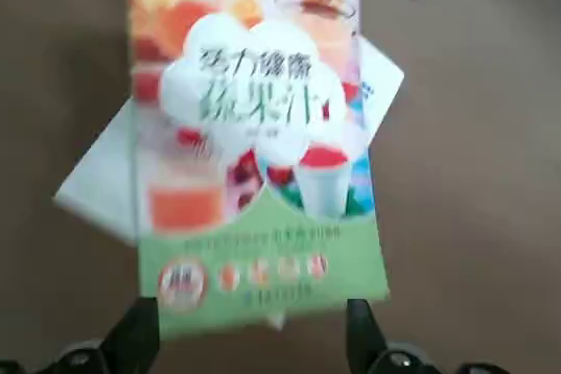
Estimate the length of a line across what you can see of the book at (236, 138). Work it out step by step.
True span: about 17.7 cm
Opposite edges: (134, 149), (366, 126)
Span in the image = sqrt((366 - 134)^2 + (149 - 126)^2) = 233 px
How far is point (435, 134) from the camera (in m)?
0.43
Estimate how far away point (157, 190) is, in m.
0.26
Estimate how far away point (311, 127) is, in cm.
30.7
